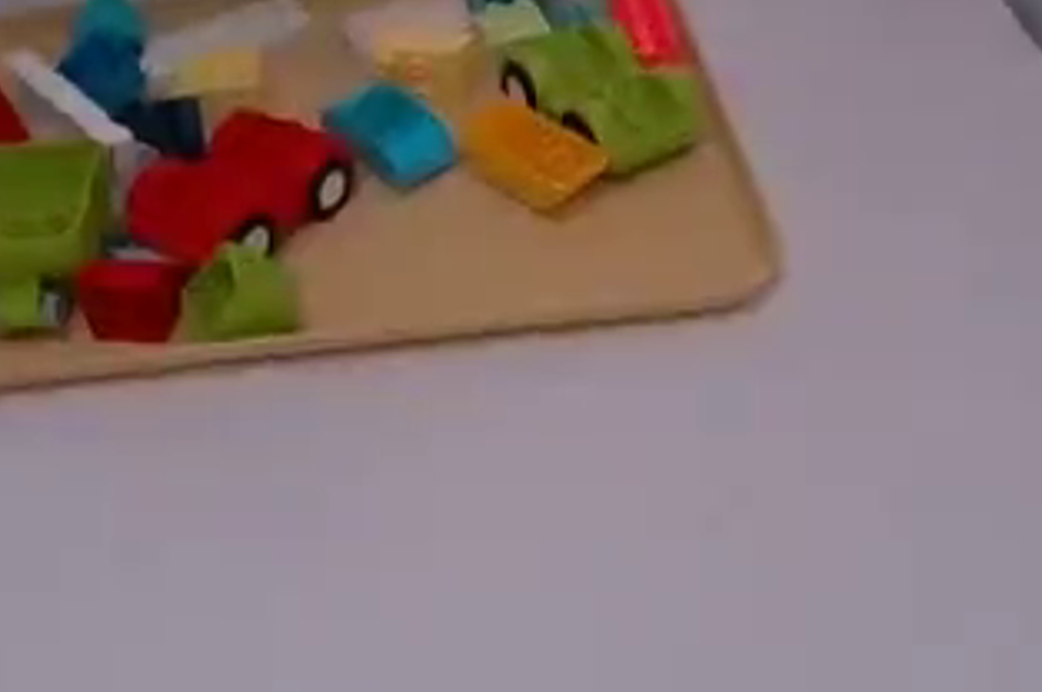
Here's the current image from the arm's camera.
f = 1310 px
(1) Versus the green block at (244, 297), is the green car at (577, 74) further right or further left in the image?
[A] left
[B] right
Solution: [B]
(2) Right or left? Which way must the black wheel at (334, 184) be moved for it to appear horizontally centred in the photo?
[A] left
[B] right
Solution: [B]
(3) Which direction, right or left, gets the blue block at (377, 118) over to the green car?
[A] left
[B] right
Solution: [B]
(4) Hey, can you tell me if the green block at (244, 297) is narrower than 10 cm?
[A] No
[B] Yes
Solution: [B]
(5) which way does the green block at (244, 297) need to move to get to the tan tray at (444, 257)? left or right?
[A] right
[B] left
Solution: [A]
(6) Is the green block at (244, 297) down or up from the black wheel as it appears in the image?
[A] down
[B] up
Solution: [A]
